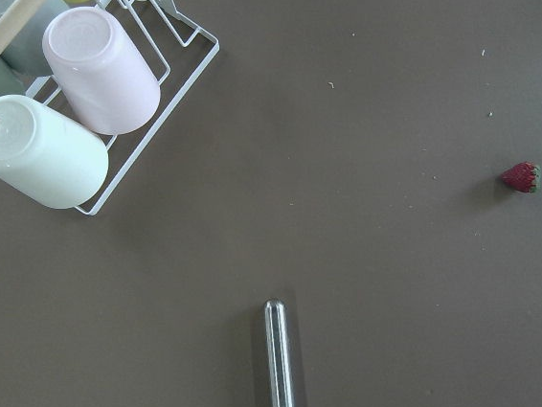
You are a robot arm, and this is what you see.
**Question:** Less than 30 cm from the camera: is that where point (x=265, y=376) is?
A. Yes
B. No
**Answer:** B.

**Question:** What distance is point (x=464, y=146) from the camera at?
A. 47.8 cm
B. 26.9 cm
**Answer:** A.

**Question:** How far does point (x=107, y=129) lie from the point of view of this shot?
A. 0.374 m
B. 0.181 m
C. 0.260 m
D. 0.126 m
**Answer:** A.

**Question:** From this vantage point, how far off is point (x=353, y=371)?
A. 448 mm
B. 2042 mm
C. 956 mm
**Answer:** A.

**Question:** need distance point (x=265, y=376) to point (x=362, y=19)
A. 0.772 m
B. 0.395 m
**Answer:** B.

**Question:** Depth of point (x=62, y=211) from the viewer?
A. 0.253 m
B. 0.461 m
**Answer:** B.

